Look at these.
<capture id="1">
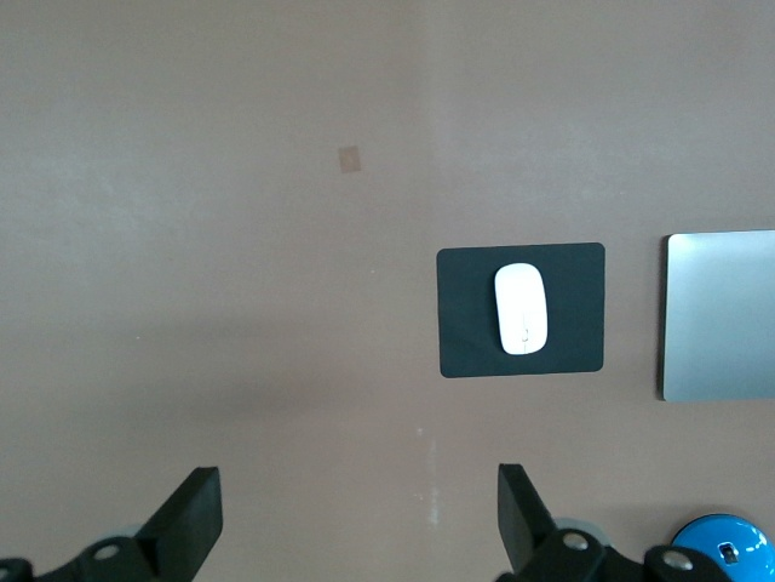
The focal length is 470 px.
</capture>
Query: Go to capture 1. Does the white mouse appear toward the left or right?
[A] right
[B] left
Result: [A]
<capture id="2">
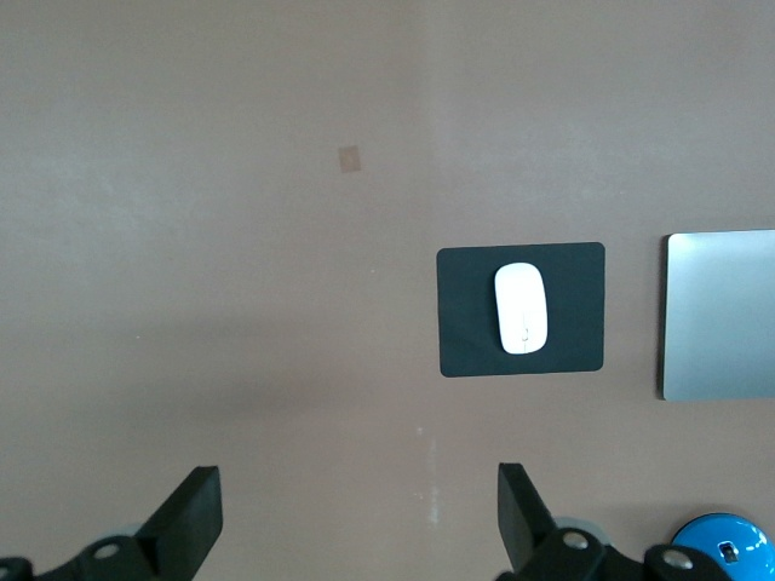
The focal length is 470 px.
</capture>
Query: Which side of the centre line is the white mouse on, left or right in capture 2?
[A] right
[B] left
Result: [A]
